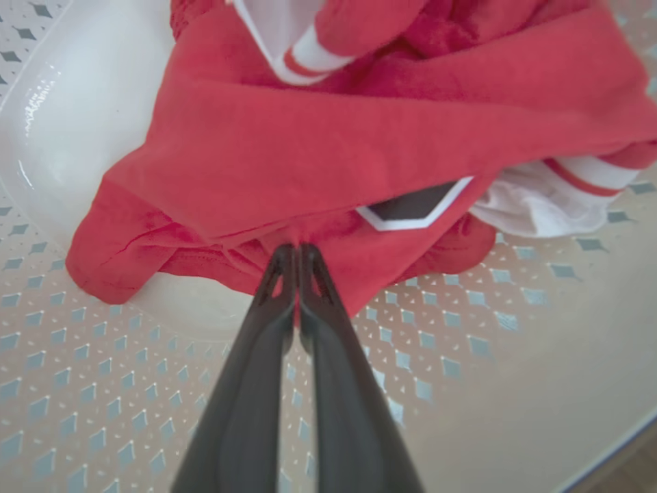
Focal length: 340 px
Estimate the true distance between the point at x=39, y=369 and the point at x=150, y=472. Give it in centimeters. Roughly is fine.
6 centimeters

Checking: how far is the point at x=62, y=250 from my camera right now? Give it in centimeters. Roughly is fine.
16 centimeters

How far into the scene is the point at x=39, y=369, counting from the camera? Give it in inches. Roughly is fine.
5 inches

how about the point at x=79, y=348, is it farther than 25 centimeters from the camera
no

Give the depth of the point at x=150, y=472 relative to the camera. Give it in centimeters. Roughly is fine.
13 centimeters

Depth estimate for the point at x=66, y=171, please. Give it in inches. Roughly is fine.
6 inches

